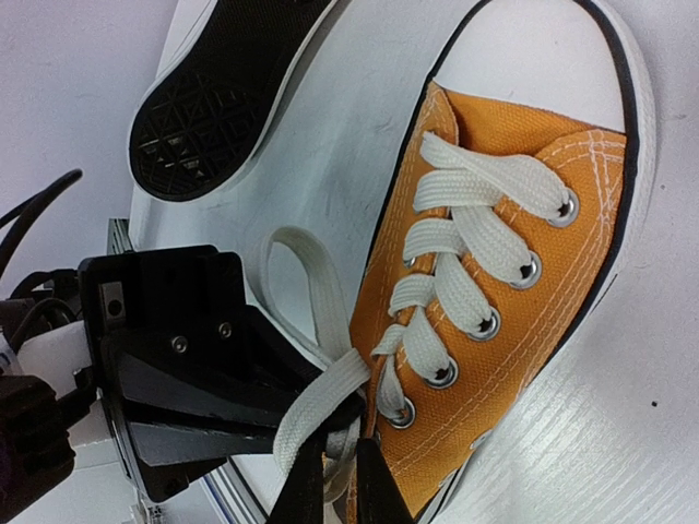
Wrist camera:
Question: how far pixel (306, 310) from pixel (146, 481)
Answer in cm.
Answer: 13.1 centimetres

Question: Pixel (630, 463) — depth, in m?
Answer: 0.092 metres

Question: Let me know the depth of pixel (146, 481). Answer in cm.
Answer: 11.3 centimetres

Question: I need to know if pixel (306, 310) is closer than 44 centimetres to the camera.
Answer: Yes

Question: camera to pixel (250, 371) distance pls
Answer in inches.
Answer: 5.5 inches

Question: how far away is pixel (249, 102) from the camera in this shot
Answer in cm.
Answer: 21.8 centimetres

